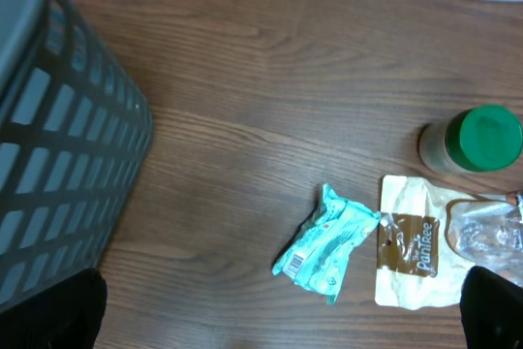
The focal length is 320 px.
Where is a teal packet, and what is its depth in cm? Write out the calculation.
Location: (342, 223)
Endpoints: (303, 287), (349, 201)
Size in pixels = sqrt((349 - 303)^2 + (287 - 201)^2) = 98 px
True size ≈ 11.3 cm
Depth = focal length * true size / size in pixels = 320 * 11.3 / 98 = 36.9 cm
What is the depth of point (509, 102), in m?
0.394
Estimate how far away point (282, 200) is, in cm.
38.2
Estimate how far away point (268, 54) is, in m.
0.388
